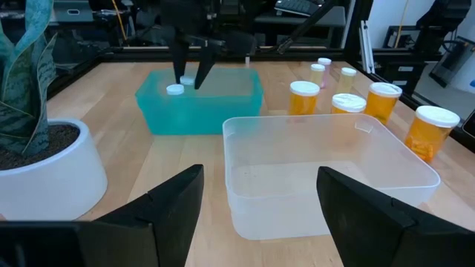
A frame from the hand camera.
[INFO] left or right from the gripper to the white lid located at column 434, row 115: Right.
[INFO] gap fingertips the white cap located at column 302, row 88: 29.8 cm.
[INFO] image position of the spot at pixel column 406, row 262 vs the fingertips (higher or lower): Lower.
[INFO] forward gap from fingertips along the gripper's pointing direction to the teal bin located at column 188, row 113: 25.5 cm.
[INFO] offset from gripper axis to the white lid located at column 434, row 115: 24.2 cm right / 2.5 cm down.
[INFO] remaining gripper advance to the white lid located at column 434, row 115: 20.3 cm.
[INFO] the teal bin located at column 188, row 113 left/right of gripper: Left.
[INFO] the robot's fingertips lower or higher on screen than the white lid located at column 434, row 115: Lower.
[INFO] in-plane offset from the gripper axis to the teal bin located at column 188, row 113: 8.8 cm left / 3.7 cm down.
